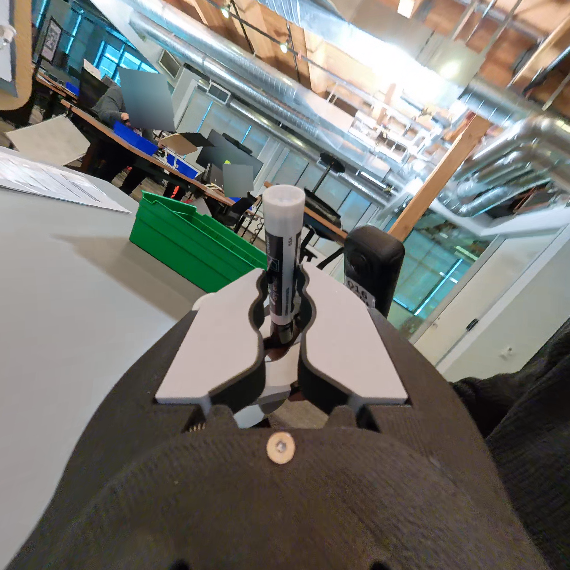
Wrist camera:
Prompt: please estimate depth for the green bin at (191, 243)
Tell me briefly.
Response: 0.45m, roughly.

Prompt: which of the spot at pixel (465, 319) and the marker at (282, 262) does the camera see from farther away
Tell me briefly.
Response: I think the spot at pixel (465, 319).

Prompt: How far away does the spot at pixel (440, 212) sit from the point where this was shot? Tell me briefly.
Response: It's roughly 3.82m from the lens.

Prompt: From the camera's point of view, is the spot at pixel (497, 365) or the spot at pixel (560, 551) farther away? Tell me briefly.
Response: Probably the spot at pixel (497, 365).

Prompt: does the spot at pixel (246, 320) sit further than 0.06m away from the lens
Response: Yep.

